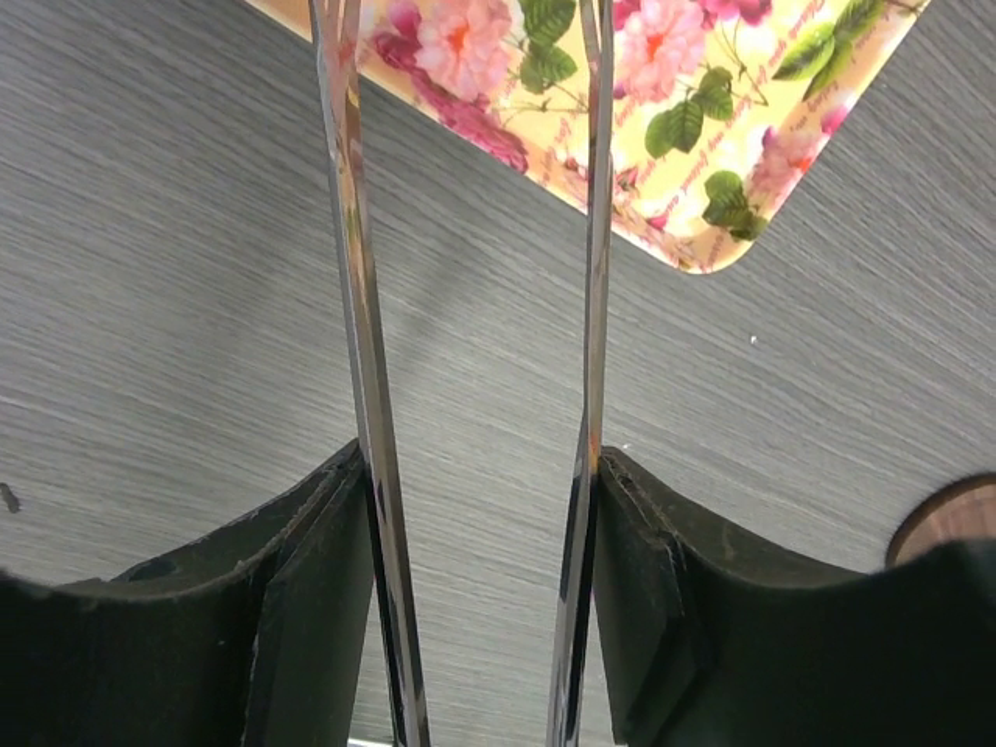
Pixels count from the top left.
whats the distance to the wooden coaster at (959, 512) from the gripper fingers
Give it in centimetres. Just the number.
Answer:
32.7
